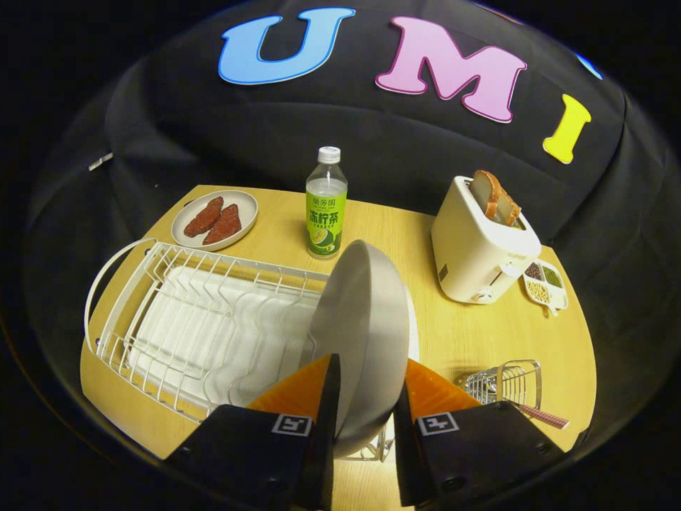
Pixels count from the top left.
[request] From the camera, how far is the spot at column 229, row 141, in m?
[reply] 0.505 m.
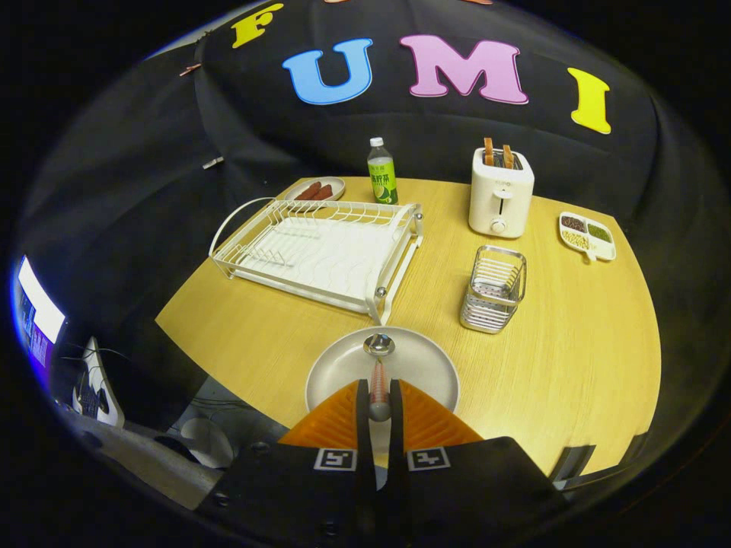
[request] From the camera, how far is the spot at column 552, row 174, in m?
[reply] 0.571 m.
